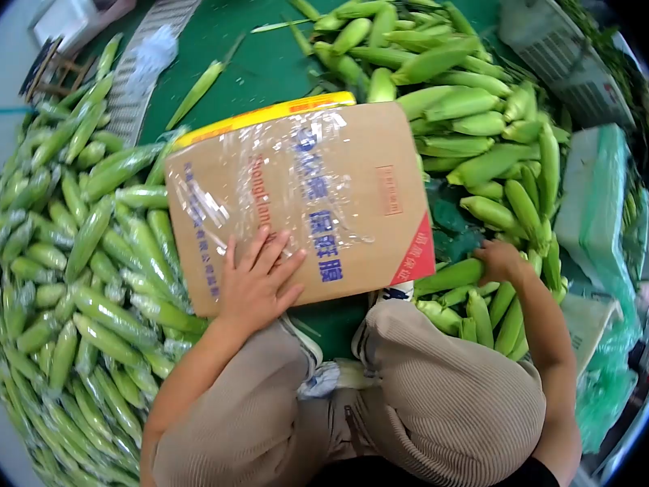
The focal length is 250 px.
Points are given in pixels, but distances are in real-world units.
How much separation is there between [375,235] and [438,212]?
11.47 inches

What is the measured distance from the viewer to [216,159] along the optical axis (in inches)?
14.29

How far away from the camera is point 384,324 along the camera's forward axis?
36.8 centimetres

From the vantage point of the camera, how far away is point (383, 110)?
36.2cm

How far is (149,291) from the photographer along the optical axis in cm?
44.9

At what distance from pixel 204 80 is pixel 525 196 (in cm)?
84.9

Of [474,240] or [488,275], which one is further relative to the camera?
[474,240]

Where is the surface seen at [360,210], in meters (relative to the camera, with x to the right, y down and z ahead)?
(0.055, -0.051, 0.378)

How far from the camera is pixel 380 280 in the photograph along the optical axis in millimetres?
391

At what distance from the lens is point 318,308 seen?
2.024ft

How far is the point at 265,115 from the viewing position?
463 mm

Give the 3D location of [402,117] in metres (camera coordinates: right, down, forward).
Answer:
(0.131, -0.208, 0.362)

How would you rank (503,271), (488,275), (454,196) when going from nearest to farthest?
(503,271), (488,275), (454,196)

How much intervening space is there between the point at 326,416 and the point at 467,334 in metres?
0.362

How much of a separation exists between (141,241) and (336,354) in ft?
2.018

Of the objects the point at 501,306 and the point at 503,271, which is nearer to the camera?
the point at 503,271

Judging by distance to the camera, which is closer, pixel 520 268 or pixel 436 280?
pixel 520 268

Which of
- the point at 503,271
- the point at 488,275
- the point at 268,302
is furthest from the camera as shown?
the point at 488,275

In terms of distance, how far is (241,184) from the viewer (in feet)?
1.204

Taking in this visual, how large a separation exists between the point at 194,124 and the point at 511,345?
1.015 m

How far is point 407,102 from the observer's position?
45.1 cm

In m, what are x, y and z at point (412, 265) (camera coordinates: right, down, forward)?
(0.145, 0.036, 0.393)

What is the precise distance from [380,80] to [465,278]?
0.518 meters
